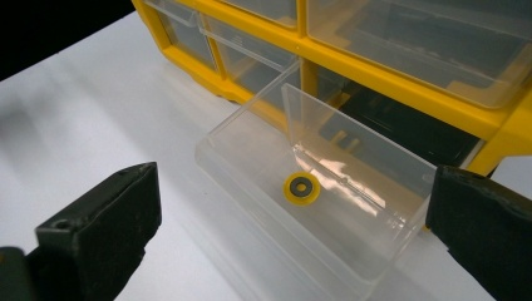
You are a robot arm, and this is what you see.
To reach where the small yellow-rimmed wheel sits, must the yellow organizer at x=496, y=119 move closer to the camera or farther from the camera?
farther

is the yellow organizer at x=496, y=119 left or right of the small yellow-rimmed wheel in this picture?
right

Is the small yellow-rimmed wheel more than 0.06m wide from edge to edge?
no

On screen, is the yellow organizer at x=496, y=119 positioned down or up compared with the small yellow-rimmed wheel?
up

